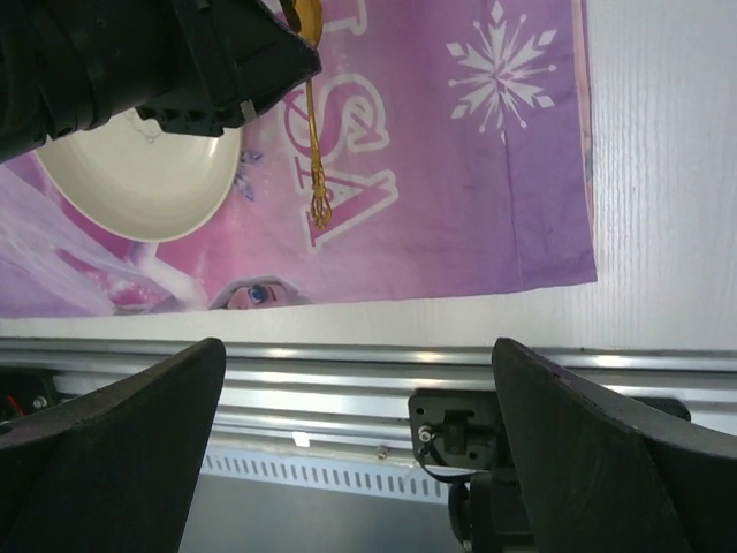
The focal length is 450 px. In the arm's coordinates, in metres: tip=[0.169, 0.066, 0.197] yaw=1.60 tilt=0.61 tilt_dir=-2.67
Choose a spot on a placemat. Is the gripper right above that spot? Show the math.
Placemat: pixel (461, 173)
Where the gripper would land: (435, 228)
Gap right in the image ~ 0.014 m
Gap up in the image ~ 0.039 m
Image right, in the arm's axes = (cos(yaw), sin(yaw)) = (cos(1.60), sin(1.60)) = (-0.029, 1.000)
Image up, in the arm's axes = (-sin(yaw), cos(yaw)) = (-1.000, -0.029)
Move = gap right * image right + gap up * image up = 0.014 * (-0.029, 1.000) + 0.039 * (-1.000, -0.029) = (-0.039, 0.013) m
Goal = tip + move = (0.169, 0.066) + (-0.039, 0.013) = (0.130, 0.079) m
Length of the move = sqrt((-0.039)**2 + 0.013**2) = 0.041 m
Lined up (within 0.02 m)? 0.041 >= 0.02, so no
